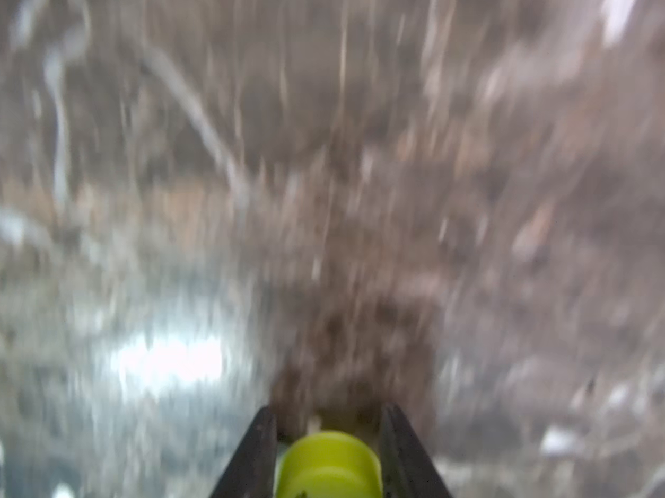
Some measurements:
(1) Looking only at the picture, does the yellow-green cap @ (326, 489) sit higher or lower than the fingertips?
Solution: Lower.
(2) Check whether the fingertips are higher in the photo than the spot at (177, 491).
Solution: Yes.
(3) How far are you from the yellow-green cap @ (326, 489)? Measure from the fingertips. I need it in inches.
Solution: Roughly 0.6 in.
